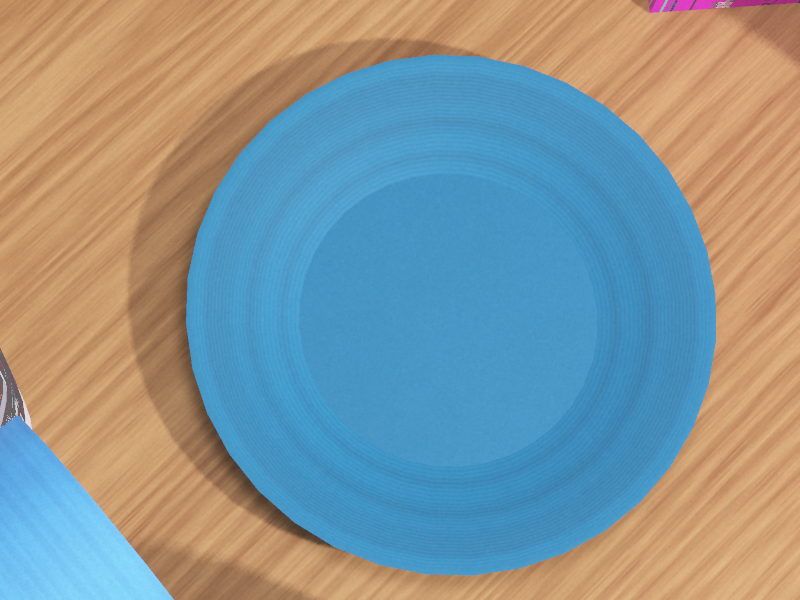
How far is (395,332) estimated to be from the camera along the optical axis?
39.93 inches

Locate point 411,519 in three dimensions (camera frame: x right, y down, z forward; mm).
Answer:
(5, 89, 988)

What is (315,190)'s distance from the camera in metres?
1.02

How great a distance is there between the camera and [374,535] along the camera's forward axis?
38.59 inches

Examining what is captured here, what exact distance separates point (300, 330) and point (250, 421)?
48mm

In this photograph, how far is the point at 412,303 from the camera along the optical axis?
1017 mm

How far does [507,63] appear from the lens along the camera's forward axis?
40.30 inches

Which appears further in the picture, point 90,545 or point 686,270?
point 686,270

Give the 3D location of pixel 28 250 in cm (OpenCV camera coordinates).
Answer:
(-15.6, -2.1, 101.5)

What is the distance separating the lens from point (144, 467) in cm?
99.9

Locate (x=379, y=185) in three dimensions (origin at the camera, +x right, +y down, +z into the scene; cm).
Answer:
(-0.9, -4.9, 102.7)

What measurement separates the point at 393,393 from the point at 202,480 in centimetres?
8.7

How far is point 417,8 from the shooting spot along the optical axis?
1.05 m

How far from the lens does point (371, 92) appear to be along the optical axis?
40.16 inches

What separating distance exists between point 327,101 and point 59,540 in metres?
0.38

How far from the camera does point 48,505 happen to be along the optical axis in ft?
2.23

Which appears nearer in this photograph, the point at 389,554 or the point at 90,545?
the point at 90,545

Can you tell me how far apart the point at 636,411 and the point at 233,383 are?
0.17 m

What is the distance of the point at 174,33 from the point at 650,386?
0.830ft

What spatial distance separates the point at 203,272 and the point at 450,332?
107mm
